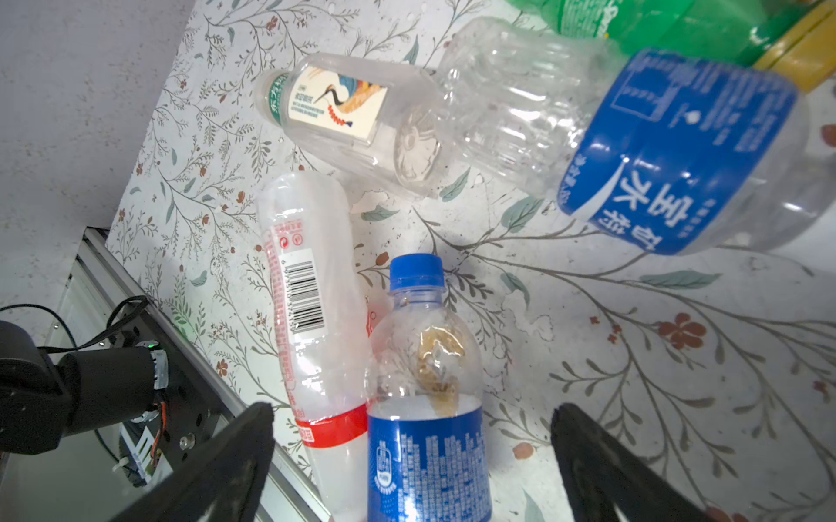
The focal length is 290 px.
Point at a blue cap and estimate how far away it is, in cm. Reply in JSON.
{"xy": [413, 269], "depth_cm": 15.2}
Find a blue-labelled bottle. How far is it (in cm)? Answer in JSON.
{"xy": [428, 461], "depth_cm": 11.6}
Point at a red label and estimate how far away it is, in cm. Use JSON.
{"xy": [338, 430], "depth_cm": 15.3}
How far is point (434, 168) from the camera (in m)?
0.194
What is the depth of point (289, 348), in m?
0.156
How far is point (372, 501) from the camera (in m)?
0.125
